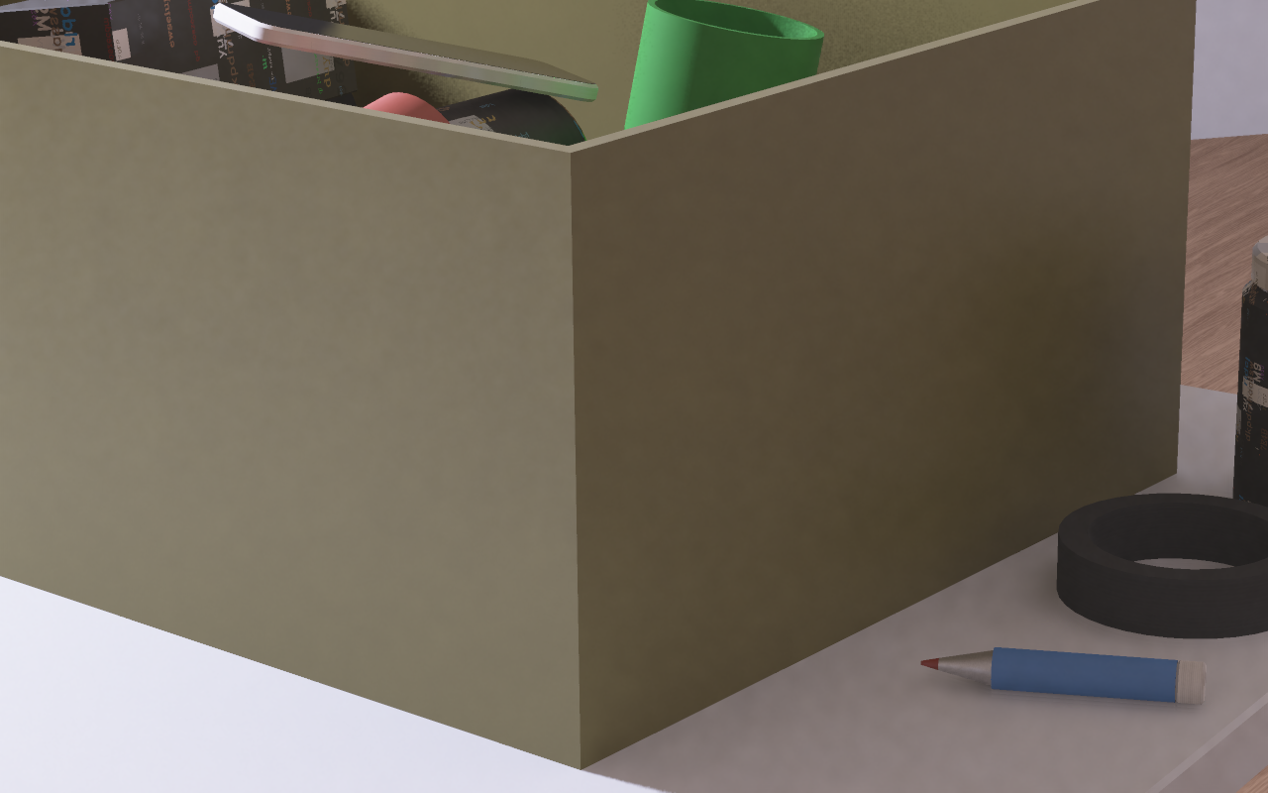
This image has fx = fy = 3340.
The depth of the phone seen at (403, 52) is 1.4 m.
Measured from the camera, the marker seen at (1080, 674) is 1.2 m away.
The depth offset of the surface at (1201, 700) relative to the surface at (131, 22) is -0.2 m.
